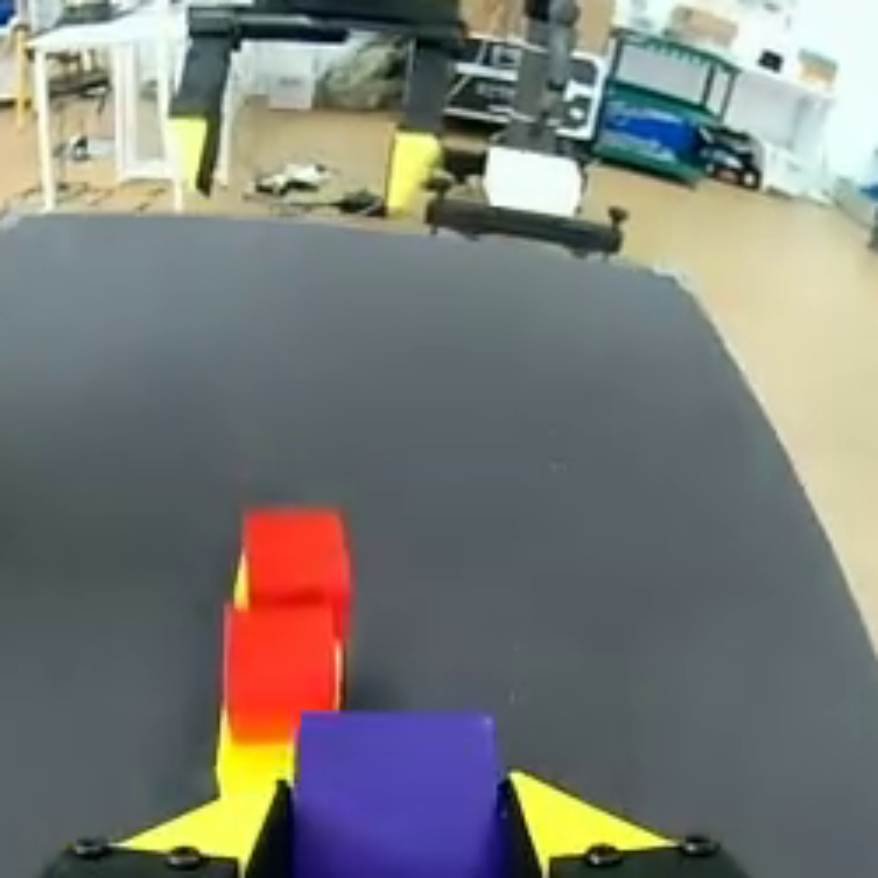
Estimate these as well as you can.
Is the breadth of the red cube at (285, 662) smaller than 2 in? Yes.
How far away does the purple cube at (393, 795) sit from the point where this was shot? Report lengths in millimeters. 110 mm.
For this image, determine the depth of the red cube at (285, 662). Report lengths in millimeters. 191 mm.
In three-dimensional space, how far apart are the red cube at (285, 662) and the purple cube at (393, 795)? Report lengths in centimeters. 8.7 cm.
